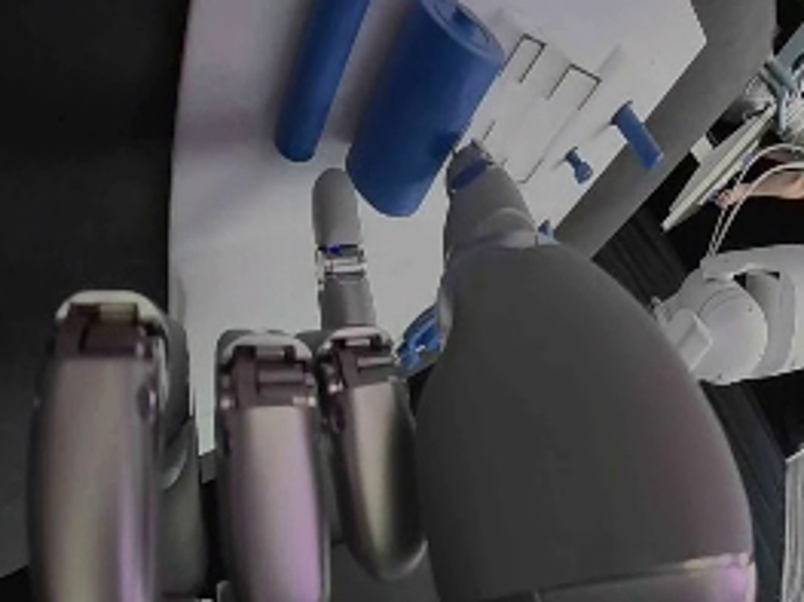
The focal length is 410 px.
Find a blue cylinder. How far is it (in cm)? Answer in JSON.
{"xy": [444, 59], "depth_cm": 11.5}
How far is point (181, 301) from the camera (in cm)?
16.1
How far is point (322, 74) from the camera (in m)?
0.111
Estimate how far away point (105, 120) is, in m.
0.092
